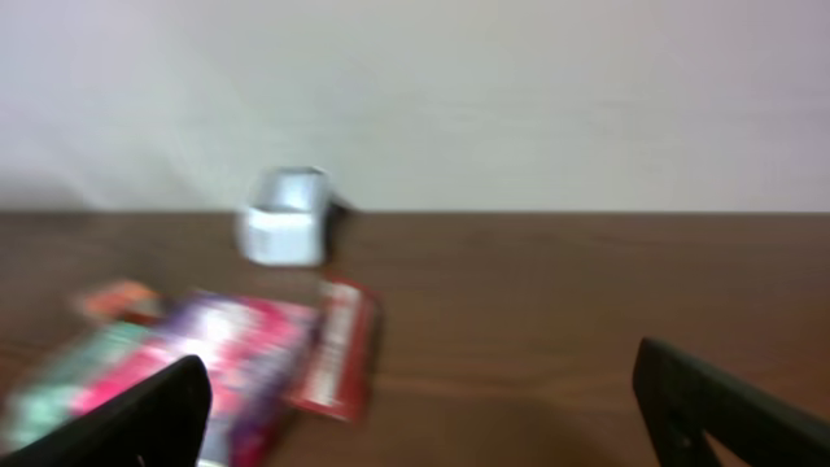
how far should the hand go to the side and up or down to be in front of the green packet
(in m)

0.246 m left; 0.145 m down

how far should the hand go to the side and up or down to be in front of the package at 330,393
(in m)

0.059 m left; 0.158 m down

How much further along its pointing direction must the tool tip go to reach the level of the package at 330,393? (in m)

about 0.152 m

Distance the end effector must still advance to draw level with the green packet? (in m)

about 0.133 m

